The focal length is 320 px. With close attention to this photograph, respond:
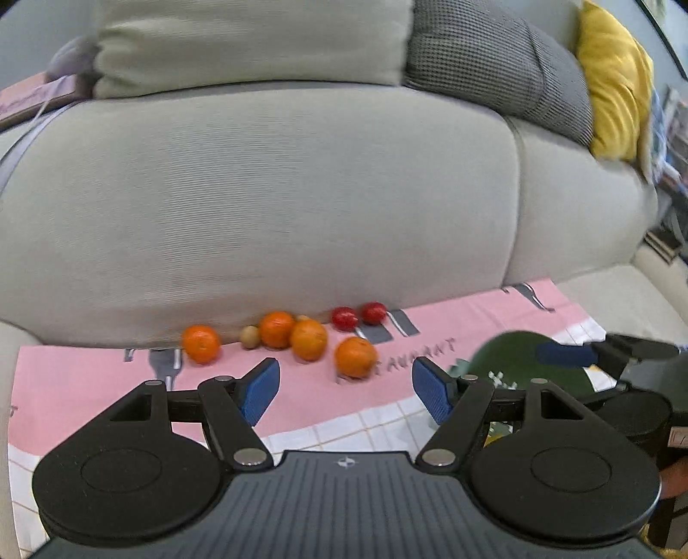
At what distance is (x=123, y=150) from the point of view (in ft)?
0.840

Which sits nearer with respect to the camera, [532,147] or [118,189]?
[118,189]

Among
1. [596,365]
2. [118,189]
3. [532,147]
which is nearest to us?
[596,365]

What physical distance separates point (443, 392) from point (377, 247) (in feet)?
0.996

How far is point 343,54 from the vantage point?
31.7 cm

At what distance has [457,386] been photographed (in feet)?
0.341

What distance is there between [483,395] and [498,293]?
0.458 m

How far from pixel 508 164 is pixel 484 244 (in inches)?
5.43

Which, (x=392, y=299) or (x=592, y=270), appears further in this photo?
(x=592, y=270)

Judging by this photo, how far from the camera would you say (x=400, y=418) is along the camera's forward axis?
0.319 meters

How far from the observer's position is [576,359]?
19.2 cm

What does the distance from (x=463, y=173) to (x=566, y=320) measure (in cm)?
30.4

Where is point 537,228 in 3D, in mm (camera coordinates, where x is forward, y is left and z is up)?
(497, -340, 104)

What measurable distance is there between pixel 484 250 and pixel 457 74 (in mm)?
276

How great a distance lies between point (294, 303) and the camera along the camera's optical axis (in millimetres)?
388

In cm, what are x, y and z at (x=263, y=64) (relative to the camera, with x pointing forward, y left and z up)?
(29.1, 9.3, 25.1)

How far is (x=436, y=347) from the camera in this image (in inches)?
15.50

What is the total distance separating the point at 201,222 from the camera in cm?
31.0

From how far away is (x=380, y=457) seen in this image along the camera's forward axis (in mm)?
62

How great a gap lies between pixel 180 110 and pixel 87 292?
0.758ft

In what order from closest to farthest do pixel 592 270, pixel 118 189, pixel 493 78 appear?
1. pixel 118 189
2. pixel 493 78
3. pixel 592 270

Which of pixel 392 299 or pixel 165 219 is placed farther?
pixel 392 299

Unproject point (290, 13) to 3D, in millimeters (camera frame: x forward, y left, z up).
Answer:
(257, 63, 304)
